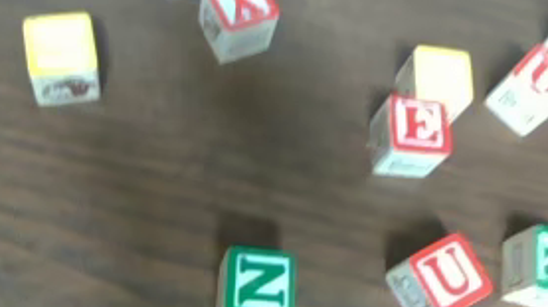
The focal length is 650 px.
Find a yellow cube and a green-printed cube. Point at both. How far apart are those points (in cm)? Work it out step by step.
Yellow cube: at (62, 62), depth ≈ 28.8 cm
Green-printed cube: at (256, 270), depth ≈ 26.7 cm
Difference in the image plane ≈ 12.5 cm
Depth difference = 28.8 - 26.7 = 2.1 cm
Total distance = √(difference in the image plane² + depth difference²) = √(12.5² + 2.1²) = 12.7 cm
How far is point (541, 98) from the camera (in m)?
0.331
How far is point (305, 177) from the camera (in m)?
0.321
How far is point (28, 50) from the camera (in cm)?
28.8
